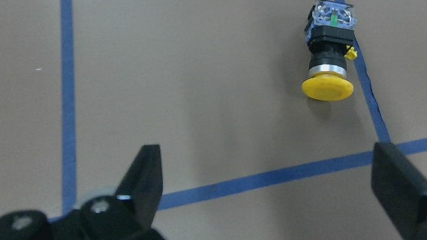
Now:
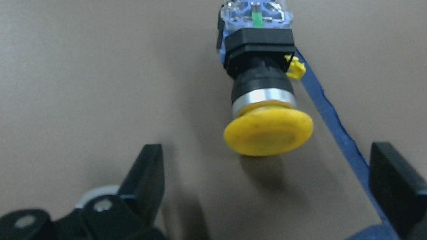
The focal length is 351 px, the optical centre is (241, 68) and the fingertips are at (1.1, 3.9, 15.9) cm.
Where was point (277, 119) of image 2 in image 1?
[333, 82]
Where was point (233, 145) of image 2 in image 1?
[306, 91]
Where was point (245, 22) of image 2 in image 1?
[326, 21]
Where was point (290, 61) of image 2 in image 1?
[348, 49]
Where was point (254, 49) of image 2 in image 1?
[328, 40]
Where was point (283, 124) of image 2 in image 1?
[336, 85]
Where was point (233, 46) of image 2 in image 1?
[316, 35]
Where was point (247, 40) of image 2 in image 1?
[325, 33]
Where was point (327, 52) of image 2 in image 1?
[375, 44]
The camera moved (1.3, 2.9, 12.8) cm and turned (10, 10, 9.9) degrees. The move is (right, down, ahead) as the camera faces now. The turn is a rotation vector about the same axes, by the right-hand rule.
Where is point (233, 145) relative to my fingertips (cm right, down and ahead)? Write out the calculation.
Same point in image 1: (306, 91)
Lens distortion: small
Without the rotation = (306, 91) rotated by (-10, -10, -9.9) degrees = (253, 146)
Shift in x = 253 - 233 = 20 px
Pixels from centre = 253 - 241 = 12 px
Depth = (focal length × move right - pixels from centre × move ahead) / shift = (351 × 1.3 - 12 × 12.8) / 20 = (456.3 - 153.6) / 20 = 302.7 / 20 = 15.1 cm
Right of the camera = (x - centre x) × depth / focal length = (233 - 241) × 15.1 / 351 = -0.3 cm
Down from the camera = (y - centre y) × depth / focal length = (145 - 68) × 15.1 / 351 = 3.3 cm
Offset = (right, down, depth) - fingertips = (-0.3, 3.3, 15.1) - (1.1, 3.9, 15.9) = (-1.4, -0.6, -0.8) cm
Between the fingers? yes
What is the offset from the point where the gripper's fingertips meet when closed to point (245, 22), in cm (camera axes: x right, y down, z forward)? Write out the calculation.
Same point in image 1: (326, 21)
Lens distortion: small
Without the rotation = (326, 21) rotated by (-10, -10, -9.9) degrees = (259, 75)
Shift in y = 75 - 22 = 53 px
Pixels from centre = 75 - 68 = 7 px
Depth = (focal length × move down - pixels from centre × move ahead) / shift = (351 × 2.9 - 7 × 12.8) / 53 = (1017.9 - 89.6) / 53 = 928.3 / 53 = 17.5 cm
Right of the camera = (x - centre x) × depth / focal length = (245 - 241) × 17.5 / 351 = 0.2 cm
Down from the camera = (y - centre y) × depth / focal length = (22 - 68) × 17.5 / 351 = -2.3 cm
Offset = (right, down, depth) - fingertips = (0.2, -2.3, 17.5) - (1.1, 3.9, 15.9) = (-0.9, -6.2, 1.6) cm
Between the fingers? no
